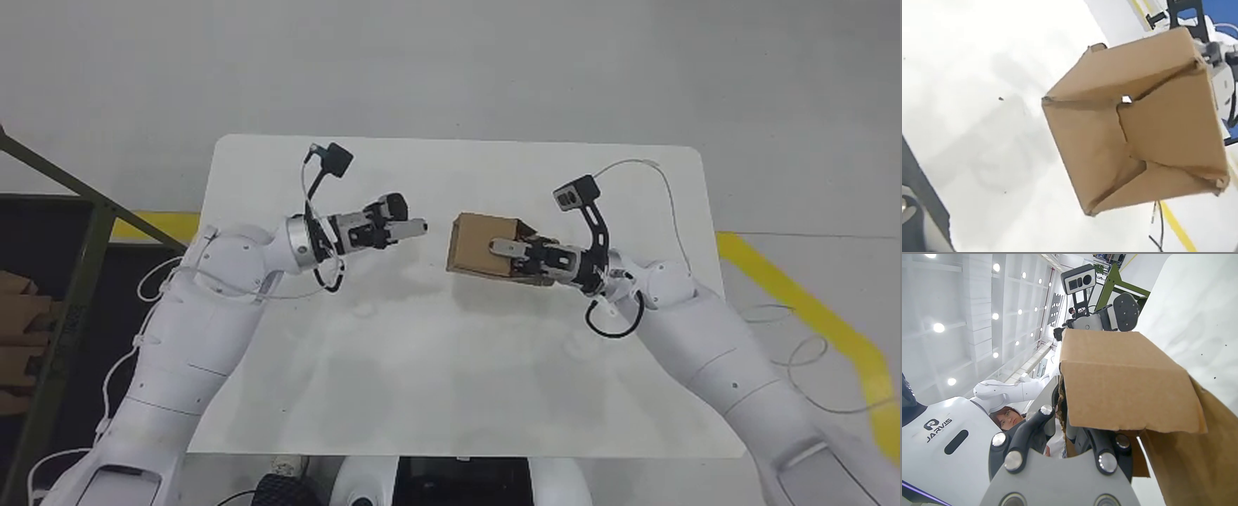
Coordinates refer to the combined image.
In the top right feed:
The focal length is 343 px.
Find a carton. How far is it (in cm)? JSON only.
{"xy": [1137, 126], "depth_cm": 19.6}
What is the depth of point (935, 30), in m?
0.342
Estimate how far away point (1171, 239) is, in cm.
190.2
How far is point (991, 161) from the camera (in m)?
0.342
